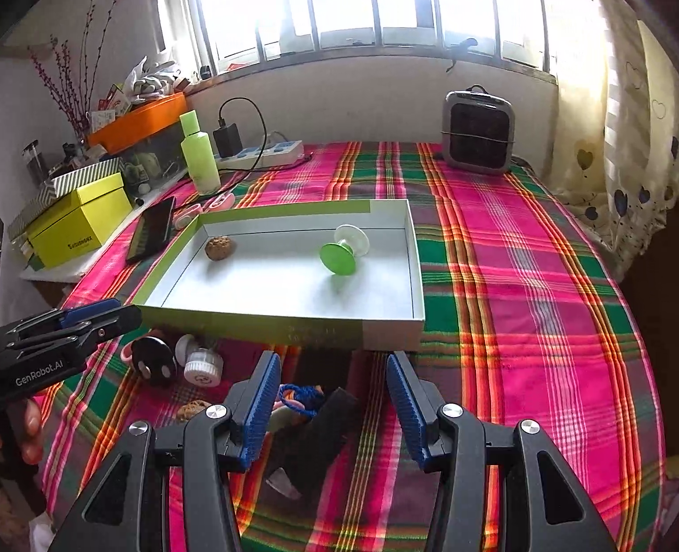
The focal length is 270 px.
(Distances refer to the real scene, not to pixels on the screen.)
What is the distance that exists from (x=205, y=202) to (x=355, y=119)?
15.35 inches

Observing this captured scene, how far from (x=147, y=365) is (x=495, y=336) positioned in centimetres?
26.7

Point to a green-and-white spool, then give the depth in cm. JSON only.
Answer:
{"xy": [343, 252], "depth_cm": 22.2}

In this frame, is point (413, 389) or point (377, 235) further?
point (377, 235)

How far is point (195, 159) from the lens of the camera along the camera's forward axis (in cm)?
38.2

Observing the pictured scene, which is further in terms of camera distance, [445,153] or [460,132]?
[445,153]

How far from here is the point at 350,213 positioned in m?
0.273

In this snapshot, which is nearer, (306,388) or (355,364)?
(306,388)

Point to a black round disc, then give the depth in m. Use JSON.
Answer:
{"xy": [154, 359], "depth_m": 0.166}

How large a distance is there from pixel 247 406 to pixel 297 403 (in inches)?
2.69

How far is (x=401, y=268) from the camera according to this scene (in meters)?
0.235

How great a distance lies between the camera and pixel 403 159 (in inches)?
17.20

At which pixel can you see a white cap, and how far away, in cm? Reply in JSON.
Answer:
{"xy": [203, 367], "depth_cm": 15.7}

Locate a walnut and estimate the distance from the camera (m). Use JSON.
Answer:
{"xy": [220, 248], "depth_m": 0.262}

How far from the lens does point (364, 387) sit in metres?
0.164

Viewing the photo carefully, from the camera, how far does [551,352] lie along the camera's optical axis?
15.6cm

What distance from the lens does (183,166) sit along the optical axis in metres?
0.612

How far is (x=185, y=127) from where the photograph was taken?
0.346m

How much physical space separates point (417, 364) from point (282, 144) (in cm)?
48.9

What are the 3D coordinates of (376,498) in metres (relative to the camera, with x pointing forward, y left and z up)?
(0.111, -0.021, -0.120)

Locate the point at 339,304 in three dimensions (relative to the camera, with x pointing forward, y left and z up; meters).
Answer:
(0.215, 0.000, -0.022)
